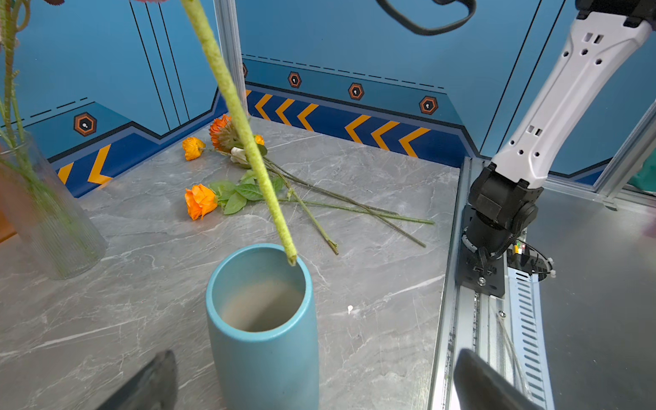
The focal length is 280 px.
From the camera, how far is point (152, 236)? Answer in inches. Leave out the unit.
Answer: 19.8
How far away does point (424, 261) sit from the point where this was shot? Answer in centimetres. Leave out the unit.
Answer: 49.9
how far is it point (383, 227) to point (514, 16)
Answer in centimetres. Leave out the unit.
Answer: 48.1
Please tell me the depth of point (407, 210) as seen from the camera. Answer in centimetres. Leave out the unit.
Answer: 59.5
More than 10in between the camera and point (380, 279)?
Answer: yep
